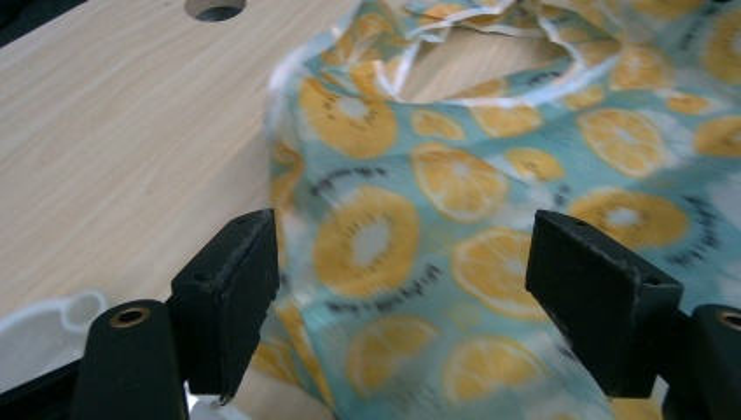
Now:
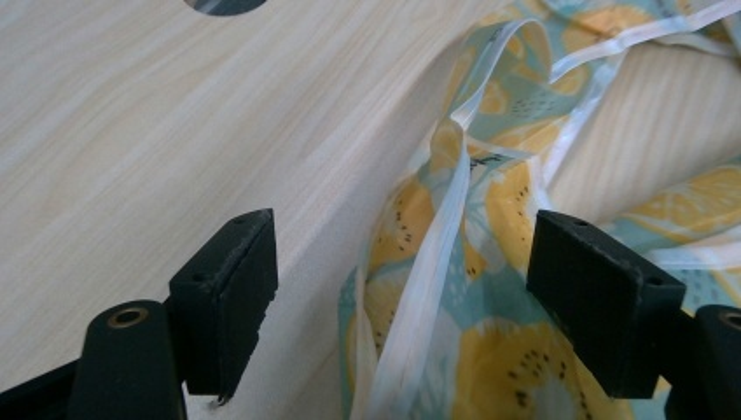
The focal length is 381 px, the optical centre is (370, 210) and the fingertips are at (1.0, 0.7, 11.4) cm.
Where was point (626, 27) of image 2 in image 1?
[450, 13]
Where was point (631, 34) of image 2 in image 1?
[454, 16]
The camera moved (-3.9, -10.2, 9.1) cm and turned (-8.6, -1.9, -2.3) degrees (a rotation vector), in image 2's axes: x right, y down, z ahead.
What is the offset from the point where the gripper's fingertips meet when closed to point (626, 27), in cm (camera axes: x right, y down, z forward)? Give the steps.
Same point in image 1: (450, 13)
Lens distortion: small
Without the rotation = (450, 13) rotated by (8.6, 1.9, 2.3) degrees = (482, -64)
Shift in x = 482 - 626 = -144 px
Pixels from centre = 482 - 370 = 112 px
Depth = (focal length × move right - pixels from centre × move ahead) / shift = (381 × (-3.9) - 112 × 9.1) / (-144) = (-1485.9 - 1019.2) / (-144) = -2505.1 / (-144) = 17.4 cm
Right of the camera ≈ 11.8 cm
Down from the camera ≈ -8.5 cm
From the fingertips = (right, down, depth) - fingertips = (11.8, -8.5, 17.4) - (1.0, 0.7, 11.4) = (10.8, -9.2, 6.0) cm
Between the fingers? no
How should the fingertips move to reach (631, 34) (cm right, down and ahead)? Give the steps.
Same point in image 1: (454, 16)
Lens distortion: small
Without the rotation = (454, 16) rotated by (8.6, 1.9, 2.3) degrees = (486, -60)
Shift in x = 486 - 631 = -145 px
Pixels from centre = 486 - 370 = 116 px
Depth = (focal length × move right - pixels from centre × move ahead) / shift = (381 × (-3.9) - 116 × 9.1) / (-145) = (-1485.9 - 1055.6) / (-145) = -2541.5 / (-145) = 17.5 cm
Right of the camera ≈ 12.1 cm
Down from the camera ≈ -8.2 cm
From the fingertips = (right, down, depth) - fingertips = (12.1, -8.2, 17.5) - (1.0, 0.7, 11.4) = (11.1, -8.9, 6.1) cm
Between the fingers? no
